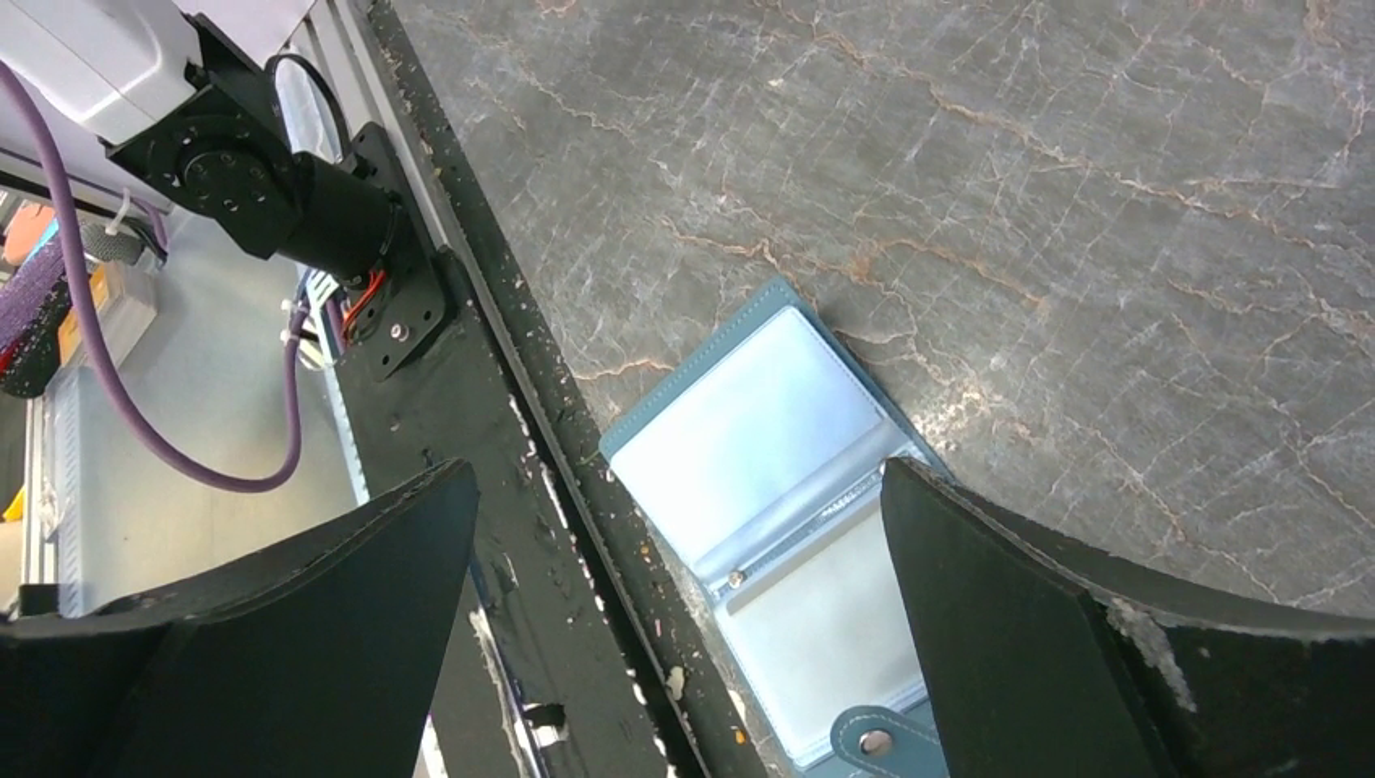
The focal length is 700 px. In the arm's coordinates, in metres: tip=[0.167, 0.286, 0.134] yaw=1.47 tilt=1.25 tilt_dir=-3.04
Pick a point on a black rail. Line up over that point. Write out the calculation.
Black rail: at (485, 422)
Going straight down, the gripper lands at: (850, 526)
Error right in the picture: about -0.195 m
Error up in the picture: about 0.067 m
Picture right, in the arm's axes = (cos(yaw), sin(yaw)) = (cos(1.47), sin(1.47)) = (0.101, 0.995)
Picture up, in the arm's axes = (-sin(yaw), cos(yaw)) = (-0.995, 0.101)
Move = error right * picture right + error up * picture up = -0.195 * (0.101, 0.995) + 0.067 * (-0.995, 0.101) = (-0.086, -0.187) m
Goal = tip + move = (0.167, 0.286) + (-0.086, -0.187) = (0.081, 0.099) m
Length of the move = sqrt((-0.086)^2 + (-0.187)^2) = 0.206 m
Lined up to begin with (within 0.02 m)? 0.206 >= 0.02, so no
